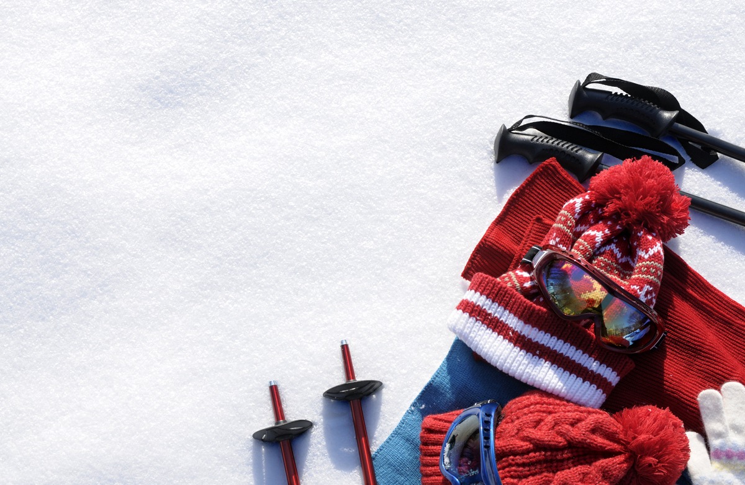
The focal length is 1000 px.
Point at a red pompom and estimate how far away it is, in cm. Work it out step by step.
Pixel: (643, 197)
Edges: (597, 174), (688, 220)
Apparent size = √((688 − 597)² + (220 − 174)²) = 102 px
True size ≈ 12.3 cm
Distance from the camera = focal length × true size / apparent size = 1000 × 12.3 / 102 = 120.6 cm
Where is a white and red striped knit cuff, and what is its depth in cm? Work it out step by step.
Pixel: (536, 343)
Edges: (459, 302), (613, 386)
Apparent size = √((613 − 459)² + (386 − 302)²) = 175 px
True size ≈ 21.3 cm
Distance from the camera = focal length × true size / apparent size = 1000 × 21.3 / 175 = 121.7 cm
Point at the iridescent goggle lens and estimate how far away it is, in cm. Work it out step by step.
Pixel: (596, 305)
Edges: (544, 268), (649, 342)
Apparent size = √((649 − 544)² + (342 − 268)²) = 128 px
True size ≈ 15.4 cm
Distance from the camera = focal length × true size / apparent size = 1000 × 15.4 / 128 = 120.3 cm
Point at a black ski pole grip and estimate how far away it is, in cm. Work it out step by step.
Pixel: (621, 108)
Edges: (569, 94), (674, 122)
Apparent size = √((674 − 569)² + (122 − 94)²) = 109 px
True size ≈ 14.5 cm
Distance from the camera = focal length × true size / apparent size = 1000 × 14.5 / 109 = 133.0 cm
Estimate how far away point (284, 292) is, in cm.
132.0
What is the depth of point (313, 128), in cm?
137.3
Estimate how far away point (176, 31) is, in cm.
141.2
